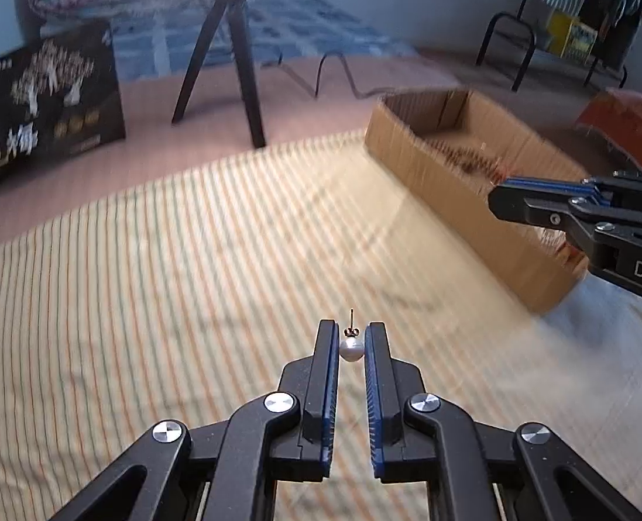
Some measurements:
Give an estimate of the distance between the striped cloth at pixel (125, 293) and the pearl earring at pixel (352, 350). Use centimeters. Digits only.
19.6
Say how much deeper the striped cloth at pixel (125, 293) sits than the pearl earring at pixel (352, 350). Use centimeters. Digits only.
12.1
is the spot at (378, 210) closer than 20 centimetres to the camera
No
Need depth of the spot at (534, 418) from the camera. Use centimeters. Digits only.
21.0
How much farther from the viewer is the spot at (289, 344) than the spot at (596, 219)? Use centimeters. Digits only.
12.4
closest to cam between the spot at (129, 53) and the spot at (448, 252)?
spot at (448, 252)
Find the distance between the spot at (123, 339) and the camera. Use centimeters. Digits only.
21.6
